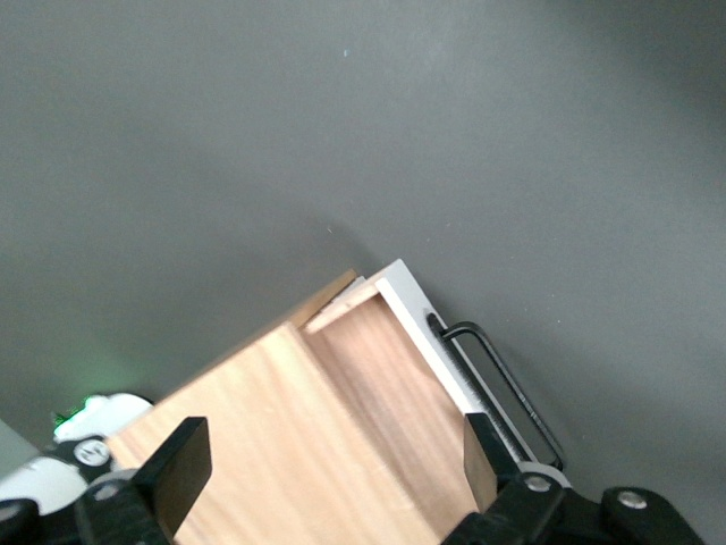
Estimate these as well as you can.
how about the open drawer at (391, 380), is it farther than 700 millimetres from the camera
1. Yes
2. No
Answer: 2.
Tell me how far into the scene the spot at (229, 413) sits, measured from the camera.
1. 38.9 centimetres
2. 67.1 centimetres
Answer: 1.
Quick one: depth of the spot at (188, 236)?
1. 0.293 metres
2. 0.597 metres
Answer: 2.
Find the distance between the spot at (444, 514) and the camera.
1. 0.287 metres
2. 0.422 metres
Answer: 2.
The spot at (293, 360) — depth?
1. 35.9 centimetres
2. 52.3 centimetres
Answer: 1.
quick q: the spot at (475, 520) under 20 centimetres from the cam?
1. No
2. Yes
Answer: 2.
